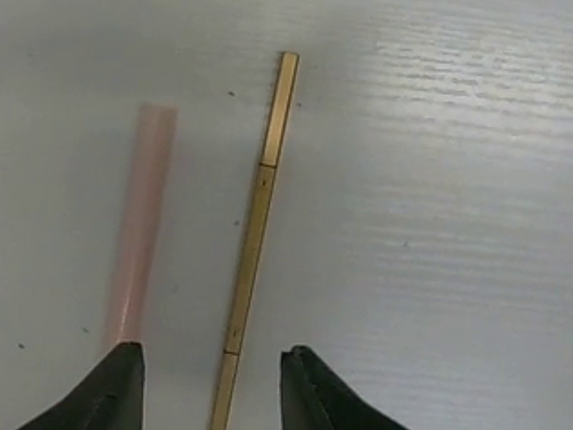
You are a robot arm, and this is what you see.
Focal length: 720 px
[request] What is the distance between the camera and the point at (97,51)?
[reply] The depth of the point at (97,51) is 10.1 inches.
[request] depth from camera for the point at (231,400)
[reply] From where the picture was taken, the point at (231,400) is about 11.0 inches away.
[request] Between the point at (421,95) and the point at (383,425), which is further from where the shot was taken?
[reply] Comparing how far the point at (383,425) and the point at (421,95) are from the camera, the farther is the point at (421,95).
[request] Compute the depth of the point at (283,218) in camera coordinates.
[reply] In camera coordinates, the point at (283,218) has a depth of 10.5 inches.
[request] How far does the camera sit from the point at (107,294)?
[reply] The depth at the point at (107,294) is 10.8 inches.
[request] Less than 6 inches between the lens and the point at (42,369)?
[reply] no
